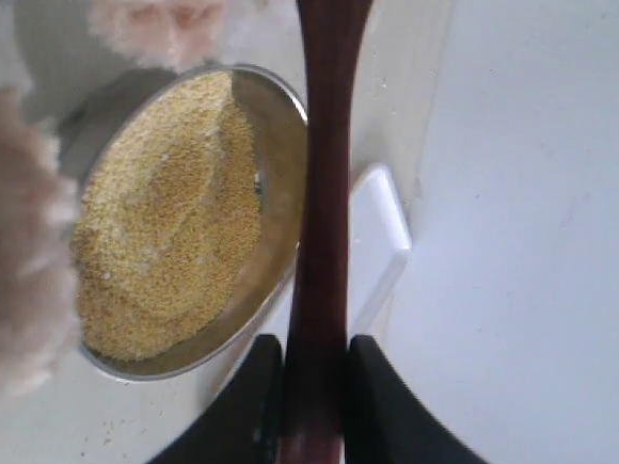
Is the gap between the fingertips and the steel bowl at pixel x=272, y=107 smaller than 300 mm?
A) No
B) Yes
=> B
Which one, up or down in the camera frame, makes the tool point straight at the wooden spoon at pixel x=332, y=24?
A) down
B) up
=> B
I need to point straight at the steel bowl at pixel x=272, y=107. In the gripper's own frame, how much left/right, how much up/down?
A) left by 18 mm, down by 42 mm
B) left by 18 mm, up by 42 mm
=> B
